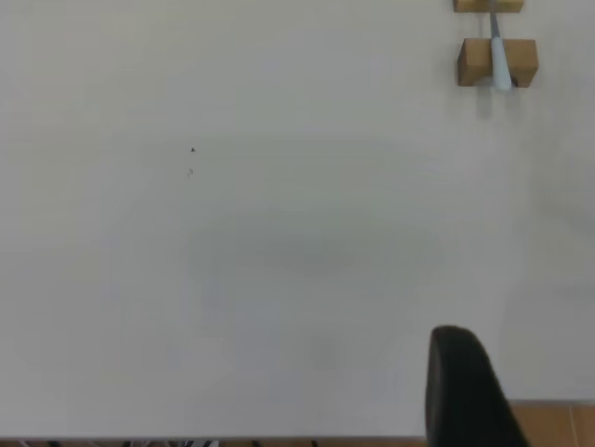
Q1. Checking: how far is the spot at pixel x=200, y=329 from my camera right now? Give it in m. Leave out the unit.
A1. 0.484

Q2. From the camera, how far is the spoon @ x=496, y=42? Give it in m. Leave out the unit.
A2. 0.545

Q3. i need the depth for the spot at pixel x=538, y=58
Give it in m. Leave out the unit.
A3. 0.583

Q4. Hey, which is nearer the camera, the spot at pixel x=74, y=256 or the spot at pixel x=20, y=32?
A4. spot at pixel x=74, y=256

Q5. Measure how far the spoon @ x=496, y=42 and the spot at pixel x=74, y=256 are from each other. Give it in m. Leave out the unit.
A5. 0.384

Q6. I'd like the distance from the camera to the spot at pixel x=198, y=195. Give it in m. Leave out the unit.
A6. 0.531

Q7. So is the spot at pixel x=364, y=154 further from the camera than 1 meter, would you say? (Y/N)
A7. N.

